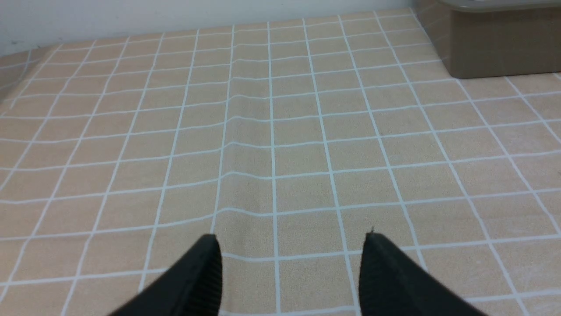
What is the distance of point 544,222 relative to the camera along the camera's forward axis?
27.0cm

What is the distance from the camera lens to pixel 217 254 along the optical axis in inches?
4.22

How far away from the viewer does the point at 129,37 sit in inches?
21.14

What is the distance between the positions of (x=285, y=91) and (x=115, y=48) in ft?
0.840

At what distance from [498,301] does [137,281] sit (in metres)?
0.226

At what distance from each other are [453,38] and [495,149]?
11.3 centimetres

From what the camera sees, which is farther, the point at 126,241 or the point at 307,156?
the point at 307,156

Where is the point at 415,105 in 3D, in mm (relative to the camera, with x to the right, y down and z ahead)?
(126, -55, 376)

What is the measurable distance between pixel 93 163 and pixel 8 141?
0.105m

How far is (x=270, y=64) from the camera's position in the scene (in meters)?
0.456

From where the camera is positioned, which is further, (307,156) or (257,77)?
(257,77)

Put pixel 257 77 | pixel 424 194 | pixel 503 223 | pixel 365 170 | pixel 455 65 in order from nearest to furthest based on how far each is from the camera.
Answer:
1. pixel 503 223
2. pixel 424 194
3. pixel 365 170
4. pixel 455 65
5. pixel 257 77

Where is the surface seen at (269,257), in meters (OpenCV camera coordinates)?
(-0.009, 0.064, 0.268)

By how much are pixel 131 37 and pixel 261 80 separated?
223mm

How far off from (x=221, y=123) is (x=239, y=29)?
0.201 metres

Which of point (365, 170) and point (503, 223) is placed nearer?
point (503, 223)

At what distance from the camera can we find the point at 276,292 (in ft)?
0.821

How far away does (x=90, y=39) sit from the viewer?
0.551 m

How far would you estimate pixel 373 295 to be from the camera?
105mm

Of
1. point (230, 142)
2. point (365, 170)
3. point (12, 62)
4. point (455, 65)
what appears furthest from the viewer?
point (12, 62)

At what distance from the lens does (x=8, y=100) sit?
1.453 ft

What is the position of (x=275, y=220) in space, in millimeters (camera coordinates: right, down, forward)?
(-5, 42, 292)

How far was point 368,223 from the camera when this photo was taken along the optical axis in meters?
0.283
